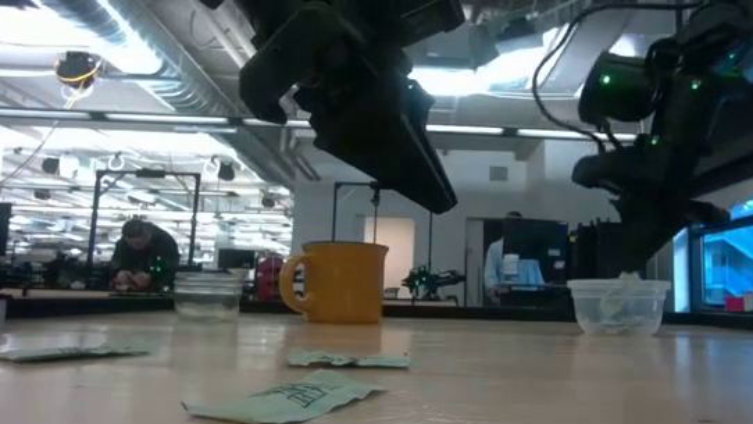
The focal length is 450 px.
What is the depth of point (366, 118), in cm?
24.8
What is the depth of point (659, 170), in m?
0.45
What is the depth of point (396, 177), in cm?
25.8
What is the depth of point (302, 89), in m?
0.19
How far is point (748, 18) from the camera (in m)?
0.43
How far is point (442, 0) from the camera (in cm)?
23.7
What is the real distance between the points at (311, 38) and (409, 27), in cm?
9.8
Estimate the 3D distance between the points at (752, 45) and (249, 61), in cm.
51.0
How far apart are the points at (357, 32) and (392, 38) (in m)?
0.10
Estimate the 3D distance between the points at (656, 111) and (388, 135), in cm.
34.9
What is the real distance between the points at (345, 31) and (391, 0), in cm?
7.7
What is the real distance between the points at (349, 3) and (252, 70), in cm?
8.2
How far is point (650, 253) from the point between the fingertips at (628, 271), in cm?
2.9
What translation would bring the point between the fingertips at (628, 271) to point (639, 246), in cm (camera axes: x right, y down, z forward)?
0.2, -2.7, -2.1
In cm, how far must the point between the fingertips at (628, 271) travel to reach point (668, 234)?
5.5
